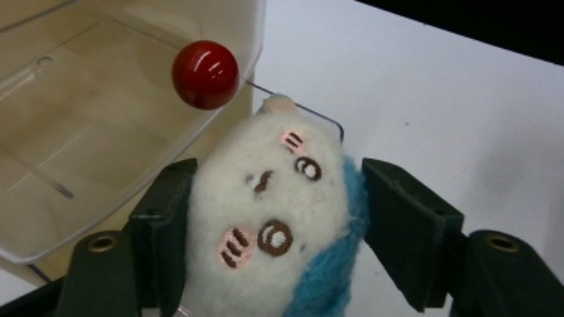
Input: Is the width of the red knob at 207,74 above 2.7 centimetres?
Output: No
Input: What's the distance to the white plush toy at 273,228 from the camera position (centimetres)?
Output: Looks like 7.9 centimetres.
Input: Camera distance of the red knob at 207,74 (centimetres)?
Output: 7.8 centimetres or so.
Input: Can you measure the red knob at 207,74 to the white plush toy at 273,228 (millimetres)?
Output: approx 41 millimetres
